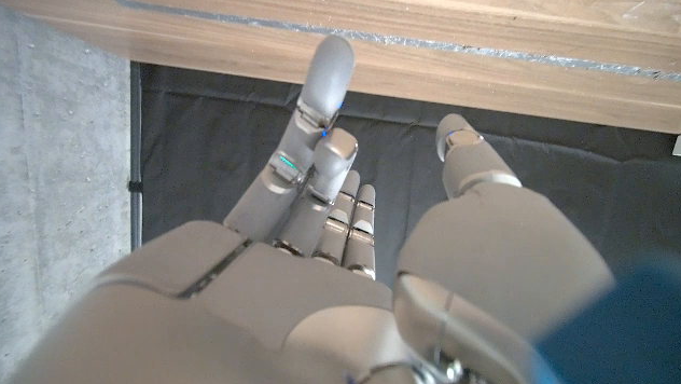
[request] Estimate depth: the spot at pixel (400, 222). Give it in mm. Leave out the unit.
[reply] 580
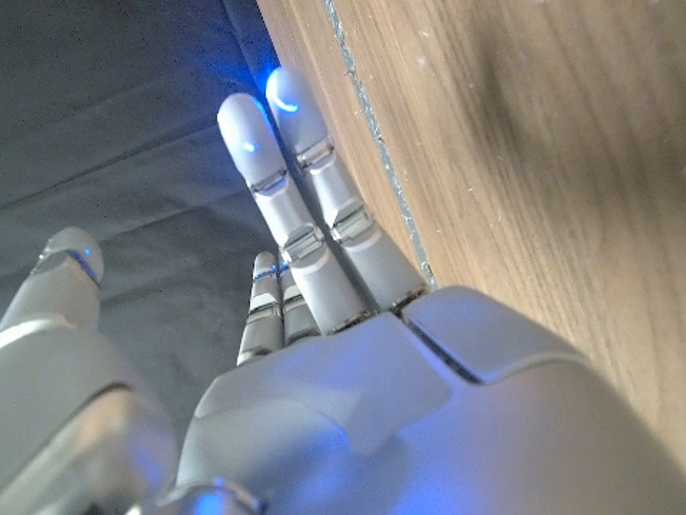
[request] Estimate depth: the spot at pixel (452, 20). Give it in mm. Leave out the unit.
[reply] 161
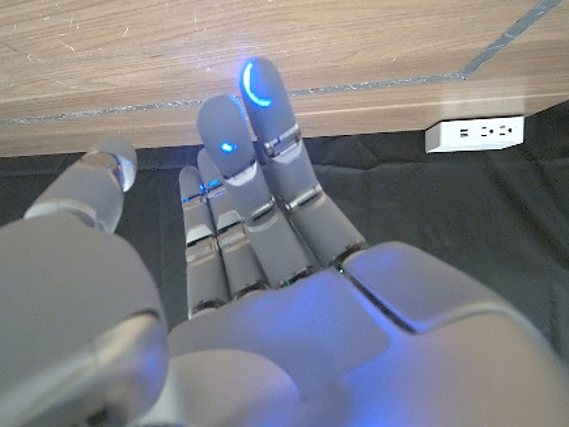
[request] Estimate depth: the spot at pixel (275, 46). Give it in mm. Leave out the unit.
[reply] 303
